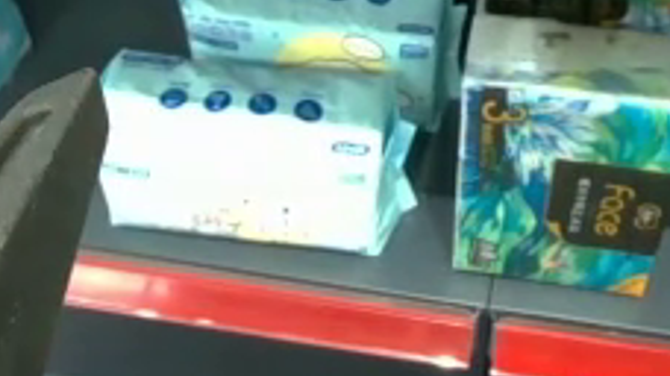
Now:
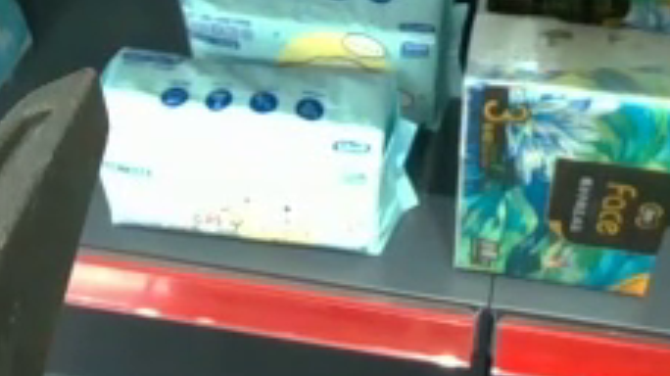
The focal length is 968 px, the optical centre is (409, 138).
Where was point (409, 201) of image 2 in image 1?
[408, 202]
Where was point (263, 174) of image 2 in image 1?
[261, 176]
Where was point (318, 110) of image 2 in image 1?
[317, 111]
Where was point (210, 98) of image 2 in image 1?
[208, 99]
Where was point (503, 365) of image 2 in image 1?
[502, 366]
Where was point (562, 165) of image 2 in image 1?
[560, 166]
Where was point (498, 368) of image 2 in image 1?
[496, 369]
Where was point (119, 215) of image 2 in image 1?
[117, 216]
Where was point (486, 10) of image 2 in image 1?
[484, 11]
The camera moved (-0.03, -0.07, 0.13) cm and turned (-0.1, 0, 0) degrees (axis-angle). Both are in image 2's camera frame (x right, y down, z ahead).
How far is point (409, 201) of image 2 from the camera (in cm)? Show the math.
Match in image 1: (408, 202)
Lens distortion: small
With the camera's turn undone = (408, 202) rotated by (0.1, 0, 0) degrees = (408, 200)
Disparity in x = 408 − 409 = -1 px, too small to triangulate
Depth ≈ 67.4 cm
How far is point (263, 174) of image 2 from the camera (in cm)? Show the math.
Match in image 1: (261, 176)
Lens distortion: small
With the camera's turn undone = (261, 176) rotated by (0.1, 0, 0) degrees = (261, 174)
Disparity in x = 261 − 263 = -2 px, too small to triangulate
Depth ≈ 61.8 cm
